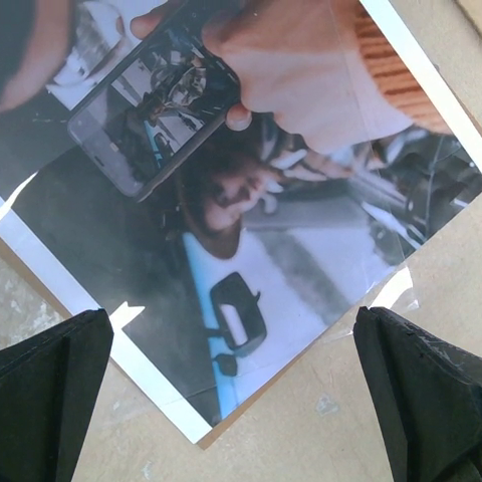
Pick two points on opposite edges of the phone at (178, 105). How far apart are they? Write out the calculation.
Physical span ~ 7.1 cm
Edge pixels: (128, 55), (208, 135)
Span in the image = sqrt((208 - 128)**2 + (135 - 55)**2) = 113 px
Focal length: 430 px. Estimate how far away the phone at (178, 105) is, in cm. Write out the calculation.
Depth = focal length * physical span / span in the image = 430 * 7.1 / 113 = 27.0 cm
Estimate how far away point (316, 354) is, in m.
0.310
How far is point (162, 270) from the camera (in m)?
0.285
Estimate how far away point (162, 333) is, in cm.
28.8
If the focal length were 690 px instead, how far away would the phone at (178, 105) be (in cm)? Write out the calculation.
Depth = focal length * physical span / span in the image = 690 * 7.1 / 113 = 43.4 cm
